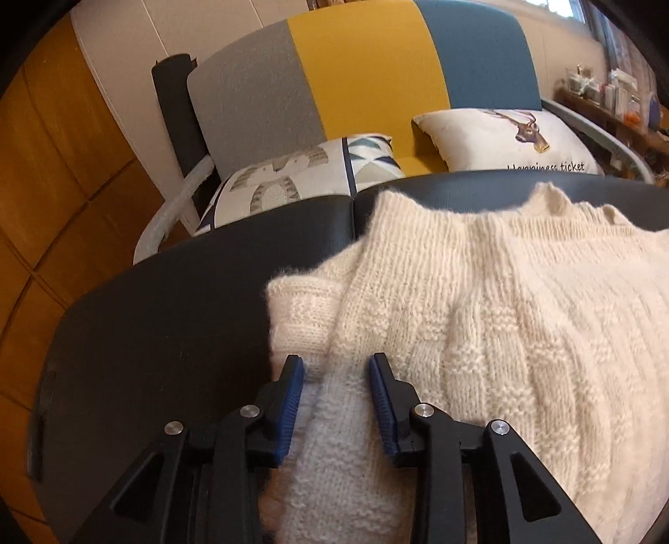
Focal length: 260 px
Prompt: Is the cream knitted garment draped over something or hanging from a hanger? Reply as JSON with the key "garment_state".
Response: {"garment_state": "draped"}

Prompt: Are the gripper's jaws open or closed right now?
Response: The gripper is open, with a gap between its two jaws.

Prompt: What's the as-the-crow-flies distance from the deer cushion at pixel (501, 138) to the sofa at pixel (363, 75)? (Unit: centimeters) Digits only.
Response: 39.0

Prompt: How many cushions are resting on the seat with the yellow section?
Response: Two cushions

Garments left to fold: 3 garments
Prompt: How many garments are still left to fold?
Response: 3 garments

